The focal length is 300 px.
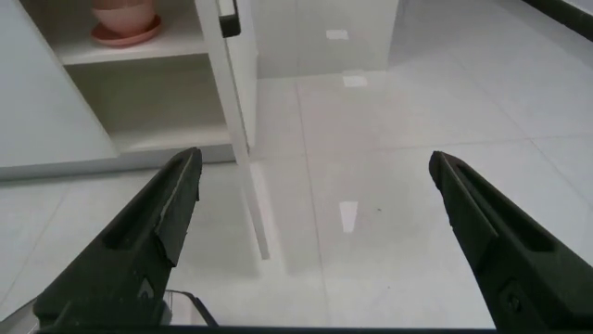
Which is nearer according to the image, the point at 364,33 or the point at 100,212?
the point at 100,212

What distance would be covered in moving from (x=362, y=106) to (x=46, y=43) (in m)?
1.013

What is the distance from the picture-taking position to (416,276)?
0.768 meters

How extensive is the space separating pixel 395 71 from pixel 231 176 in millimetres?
937

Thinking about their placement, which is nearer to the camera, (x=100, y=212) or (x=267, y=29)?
(x=100, y=212)

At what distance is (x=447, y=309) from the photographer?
27.96 inches

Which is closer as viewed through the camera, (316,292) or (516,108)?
(316,292)

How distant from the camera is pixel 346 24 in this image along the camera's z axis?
1.303 meters

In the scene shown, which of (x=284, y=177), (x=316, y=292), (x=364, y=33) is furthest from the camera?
(x=364, y=33)

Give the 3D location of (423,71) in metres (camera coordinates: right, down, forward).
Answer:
(0.602, -0.453, 1.429)

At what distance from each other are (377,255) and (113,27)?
0.859 metres

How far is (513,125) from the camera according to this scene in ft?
3.828

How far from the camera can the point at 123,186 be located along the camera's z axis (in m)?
0.974

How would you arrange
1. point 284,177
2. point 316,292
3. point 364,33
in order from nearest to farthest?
point 316,292 → point 284,177 → point 364,33

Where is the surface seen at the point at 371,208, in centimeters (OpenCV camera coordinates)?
(22.5, 12.0, 91.3)

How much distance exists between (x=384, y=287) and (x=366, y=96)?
32.13 inches

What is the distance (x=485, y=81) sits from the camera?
4.511 feet

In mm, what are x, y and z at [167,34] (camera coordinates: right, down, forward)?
(-321, -333, 756)

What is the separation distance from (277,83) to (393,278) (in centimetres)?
96.3

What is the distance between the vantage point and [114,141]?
0.904 m

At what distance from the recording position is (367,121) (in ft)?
3.905

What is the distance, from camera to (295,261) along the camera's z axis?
31.44 inches

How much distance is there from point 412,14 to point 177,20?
1.591 m
